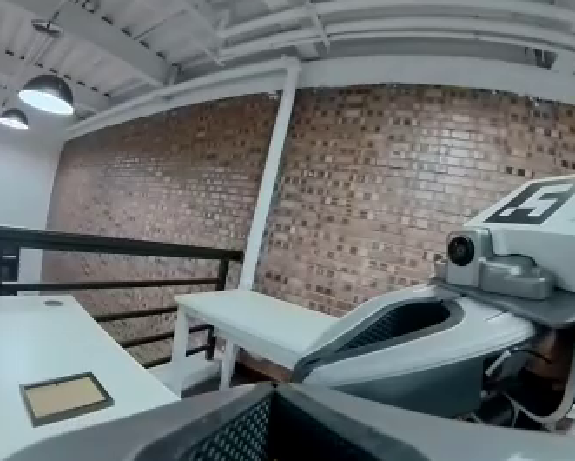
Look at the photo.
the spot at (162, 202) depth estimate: 2655 mm
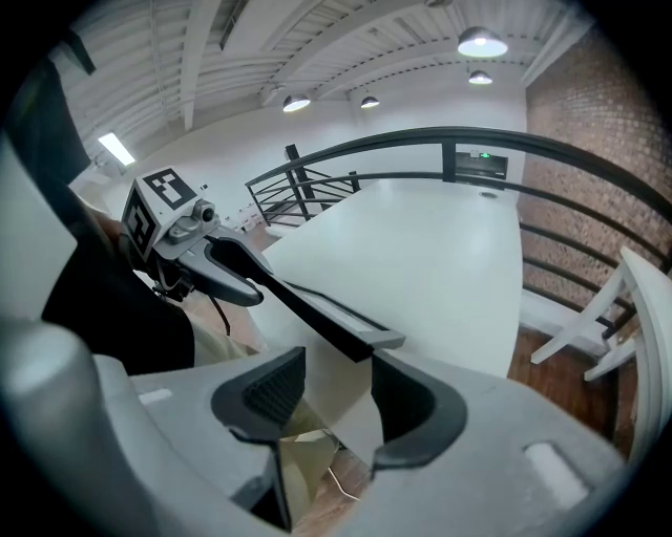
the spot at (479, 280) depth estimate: 197 mm
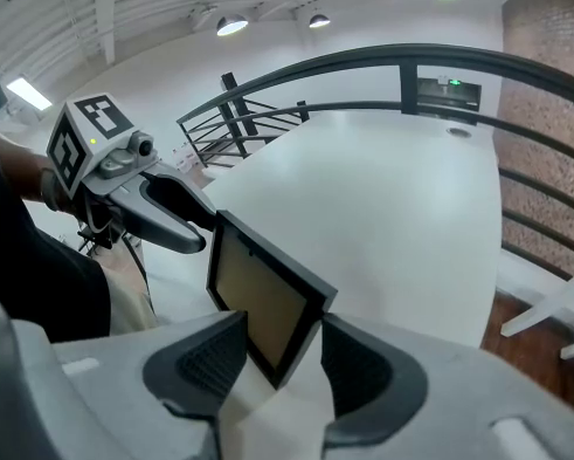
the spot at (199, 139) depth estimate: 2398 mm
